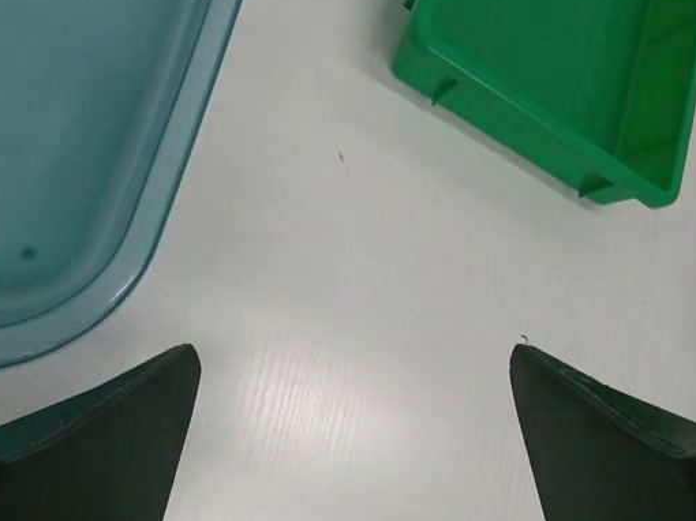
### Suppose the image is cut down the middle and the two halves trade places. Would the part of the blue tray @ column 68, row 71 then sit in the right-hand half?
yes

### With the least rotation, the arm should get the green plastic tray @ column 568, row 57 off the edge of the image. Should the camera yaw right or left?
left

